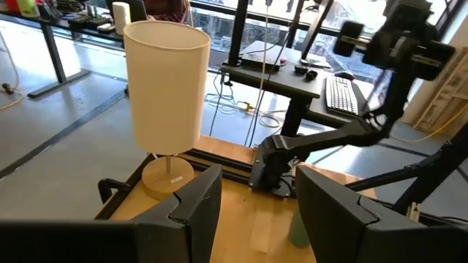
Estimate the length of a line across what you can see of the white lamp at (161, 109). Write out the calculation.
Physical span ≈ 14.1 cm
Edges: (131, 109), (202, 109)
Apparent span = 202 - 131 = 71 px
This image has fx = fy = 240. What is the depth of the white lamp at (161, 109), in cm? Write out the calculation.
Depth = focal length * physical span / apparent span = 240 * 14.1 / 71 = 47.7 cm
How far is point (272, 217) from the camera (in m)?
0.64
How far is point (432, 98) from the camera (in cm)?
285.9
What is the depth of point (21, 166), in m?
1.64
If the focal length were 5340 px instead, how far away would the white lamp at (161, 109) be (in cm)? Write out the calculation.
Depth = focal length * physical span / apparent span = 5340 * 14.1 / 71 = 1060.5 cm
